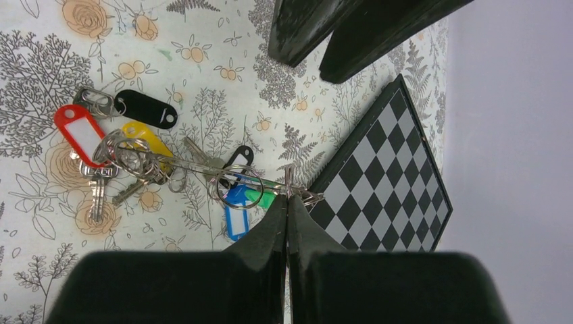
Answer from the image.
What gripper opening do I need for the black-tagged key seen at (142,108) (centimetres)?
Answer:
2.1 centimetres
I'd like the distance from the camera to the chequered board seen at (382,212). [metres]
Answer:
0.422 metres
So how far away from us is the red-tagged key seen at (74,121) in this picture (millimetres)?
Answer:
205 millimetres
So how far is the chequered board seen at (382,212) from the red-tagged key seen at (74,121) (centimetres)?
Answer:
37.3 centimetres
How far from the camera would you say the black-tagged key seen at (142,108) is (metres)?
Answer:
0.233 metres
